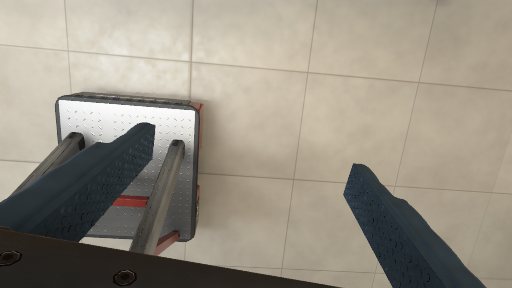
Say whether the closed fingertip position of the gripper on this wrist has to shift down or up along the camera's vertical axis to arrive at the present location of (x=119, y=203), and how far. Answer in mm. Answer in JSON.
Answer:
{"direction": "down", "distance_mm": 179}

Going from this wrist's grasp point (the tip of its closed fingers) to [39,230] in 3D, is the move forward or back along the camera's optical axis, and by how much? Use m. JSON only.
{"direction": "back", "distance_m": 0.113}

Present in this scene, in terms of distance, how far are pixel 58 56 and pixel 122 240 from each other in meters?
0.89

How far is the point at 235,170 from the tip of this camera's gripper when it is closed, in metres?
1.29

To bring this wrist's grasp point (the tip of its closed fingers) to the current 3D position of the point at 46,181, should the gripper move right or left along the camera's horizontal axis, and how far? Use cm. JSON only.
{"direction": "left", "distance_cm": 7.3}

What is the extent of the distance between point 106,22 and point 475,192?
1868 mm

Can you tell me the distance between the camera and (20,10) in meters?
1.25

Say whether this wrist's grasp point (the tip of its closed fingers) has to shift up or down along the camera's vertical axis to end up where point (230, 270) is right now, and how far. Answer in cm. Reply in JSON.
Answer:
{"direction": "down", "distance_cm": 1.9}

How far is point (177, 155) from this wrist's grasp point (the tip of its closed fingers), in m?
0.97

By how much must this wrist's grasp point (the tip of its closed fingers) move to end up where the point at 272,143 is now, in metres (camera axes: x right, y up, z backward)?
(0.078, 0.013, -1.250)

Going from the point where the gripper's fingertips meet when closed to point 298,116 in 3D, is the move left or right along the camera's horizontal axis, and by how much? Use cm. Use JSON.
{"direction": "right", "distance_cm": 19.3}

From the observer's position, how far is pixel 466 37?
1.36 metres

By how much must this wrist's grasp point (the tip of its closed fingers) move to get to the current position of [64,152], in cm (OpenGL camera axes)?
(-65.5, -1.8, -88.3)

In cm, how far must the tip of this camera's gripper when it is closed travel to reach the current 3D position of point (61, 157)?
108.1

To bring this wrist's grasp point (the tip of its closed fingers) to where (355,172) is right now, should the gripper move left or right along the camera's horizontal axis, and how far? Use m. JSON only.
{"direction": "right", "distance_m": 0.065}

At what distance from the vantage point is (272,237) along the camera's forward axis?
159.7cm

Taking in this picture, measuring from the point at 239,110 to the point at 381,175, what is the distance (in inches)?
29.52

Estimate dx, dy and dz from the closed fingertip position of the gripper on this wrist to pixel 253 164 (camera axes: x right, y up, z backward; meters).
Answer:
(-0.009, -0.085, -1.275)

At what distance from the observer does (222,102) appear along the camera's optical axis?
139.5 centimetres

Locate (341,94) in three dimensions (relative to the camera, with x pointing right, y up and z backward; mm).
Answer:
(379, 219, -1409)
